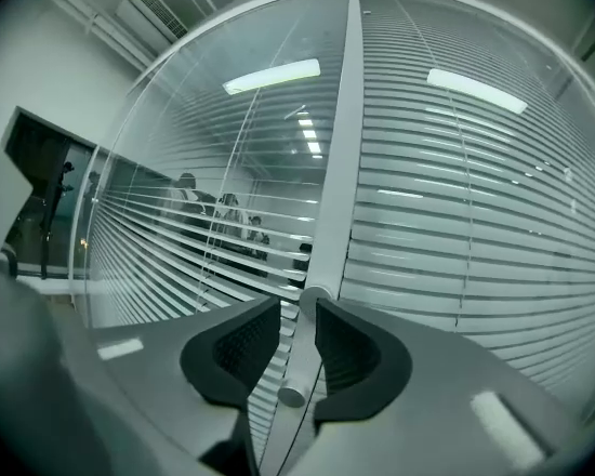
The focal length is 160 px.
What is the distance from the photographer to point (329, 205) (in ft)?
0.51

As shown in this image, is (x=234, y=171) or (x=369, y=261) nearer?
(x=369, y=261)

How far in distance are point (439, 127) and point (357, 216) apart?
0.18 metres

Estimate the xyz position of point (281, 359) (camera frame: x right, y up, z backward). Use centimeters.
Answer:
(-2.1, -15.6, -18.5)

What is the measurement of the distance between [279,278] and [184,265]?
0.18 metres

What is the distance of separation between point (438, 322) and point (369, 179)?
0.616ft

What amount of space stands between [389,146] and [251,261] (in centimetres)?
23.5

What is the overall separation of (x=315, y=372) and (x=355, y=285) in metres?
0.10

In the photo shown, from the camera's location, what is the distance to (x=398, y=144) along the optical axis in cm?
16.8

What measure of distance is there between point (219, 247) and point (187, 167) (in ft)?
0.64

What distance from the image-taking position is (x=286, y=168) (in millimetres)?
213

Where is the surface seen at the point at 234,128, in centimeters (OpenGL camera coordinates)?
(-11.9, 20.0, -25.2)

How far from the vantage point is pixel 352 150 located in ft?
0.50

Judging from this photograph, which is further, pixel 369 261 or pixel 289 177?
pixel 289 177

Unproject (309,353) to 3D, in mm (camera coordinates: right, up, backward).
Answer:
(12, -116, -148)

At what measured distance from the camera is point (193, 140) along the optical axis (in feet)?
0.94

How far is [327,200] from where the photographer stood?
0.16 m

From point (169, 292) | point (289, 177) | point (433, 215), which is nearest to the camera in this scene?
point (433, 215)

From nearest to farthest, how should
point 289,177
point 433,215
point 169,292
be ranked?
1. point 433,215
2. point 289,177
3. point 169,292

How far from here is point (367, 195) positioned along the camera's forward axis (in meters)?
0.18

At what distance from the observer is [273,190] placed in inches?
8.49

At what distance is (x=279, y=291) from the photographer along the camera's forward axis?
19.7 centimetres

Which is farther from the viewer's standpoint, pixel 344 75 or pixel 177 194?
pixel 177 194
